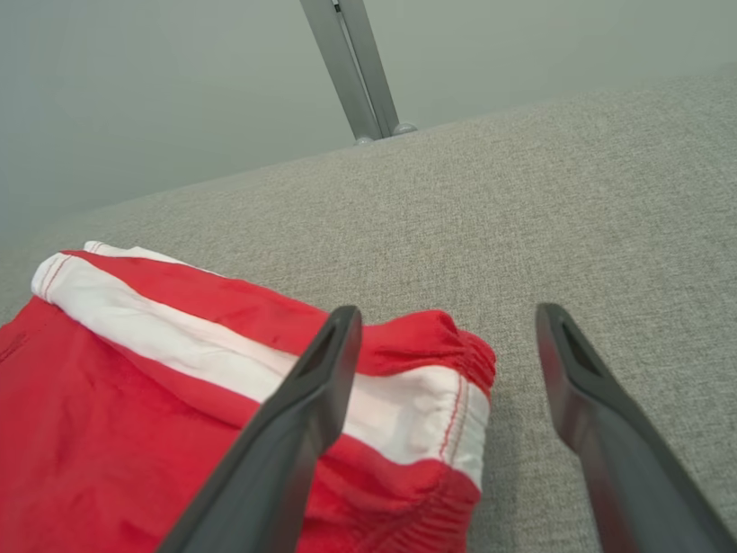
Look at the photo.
- lens-to-pixel (675, 273) distance (cm): 17
- real distance pixel (675, 273) to pixel (170, 41) (cm): 61
- which nearer pixel (29, 370) or pixel (57, 99): pixel (29, 370)
- pixel (170, 41) or pixel (567, 206) in front: pixel (567, 206)
- pixel (284, 421) z distance from camera (cm): 8
- Distance (pixel (102, 80), pixel (29, 370)) (cm): 50
